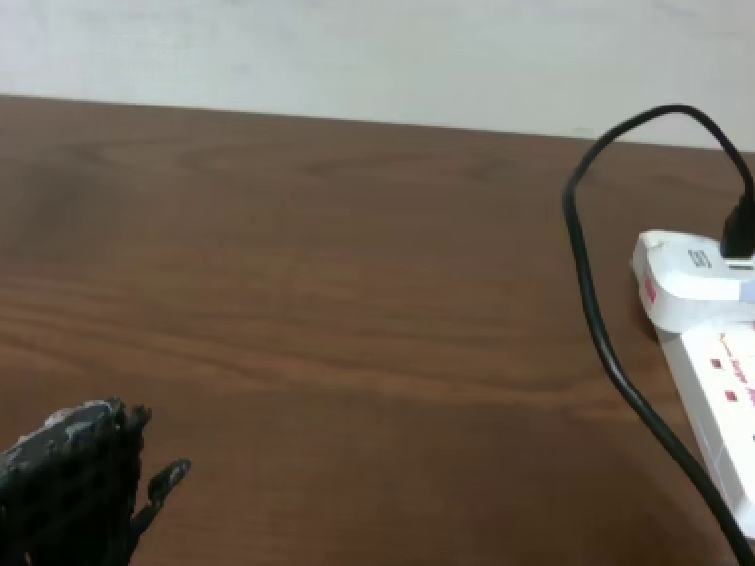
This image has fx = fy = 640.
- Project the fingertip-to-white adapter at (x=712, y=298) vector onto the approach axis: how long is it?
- 8.4 inches in the pointing direction.
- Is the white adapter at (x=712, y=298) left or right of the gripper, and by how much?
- Something like 5.4 inches right.
